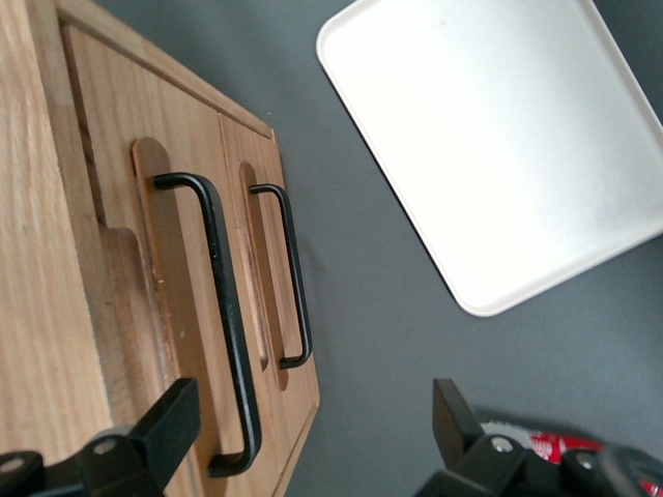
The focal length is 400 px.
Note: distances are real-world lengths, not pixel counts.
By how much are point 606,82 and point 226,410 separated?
0.49 metres

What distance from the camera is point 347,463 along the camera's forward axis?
0.51 m

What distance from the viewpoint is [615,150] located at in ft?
1.40

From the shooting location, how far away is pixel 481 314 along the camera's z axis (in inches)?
18.33

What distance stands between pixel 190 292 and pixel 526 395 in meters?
0.42

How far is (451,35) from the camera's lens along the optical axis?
0.44m

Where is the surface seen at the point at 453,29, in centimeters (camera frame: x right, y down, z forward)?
(12.9, -24.4, 43.9)

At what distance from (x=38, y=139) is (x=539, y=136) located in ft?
1.48

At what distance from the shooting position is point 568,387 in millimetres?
460

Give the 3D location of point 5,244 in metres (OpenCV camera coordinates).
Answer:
(-0.137, -0.002, 0.164)

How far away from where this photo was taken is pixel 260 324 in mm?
345

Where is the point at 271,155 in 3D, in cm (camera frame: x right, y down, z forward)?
(-7.2, -10.5, 44.8)

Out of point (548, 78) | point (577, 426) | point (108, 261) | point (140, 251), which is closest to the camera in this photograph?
point (108, 261)

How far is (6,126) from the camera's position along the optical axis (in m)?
0.16

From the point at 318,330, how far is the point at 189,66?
366 mm

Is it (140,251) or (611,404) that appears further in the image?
(611,404)

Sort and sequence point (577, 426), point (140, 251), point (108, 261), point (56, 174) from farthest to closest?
point (577, 426) → point (140, 251) → point (108, 261) → point (56, 174)

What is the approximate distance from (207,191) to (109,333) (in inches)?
3.34

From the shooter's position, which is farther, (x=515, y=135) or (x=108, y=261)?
(x=515, y=135)

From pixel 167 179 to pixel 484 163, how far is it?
35.5 centimetres

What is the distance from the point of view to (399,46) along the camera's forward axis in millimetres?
449

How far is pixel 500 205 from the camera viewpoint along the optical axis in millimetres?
451

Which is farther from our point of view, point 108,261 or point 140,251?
point 140,251
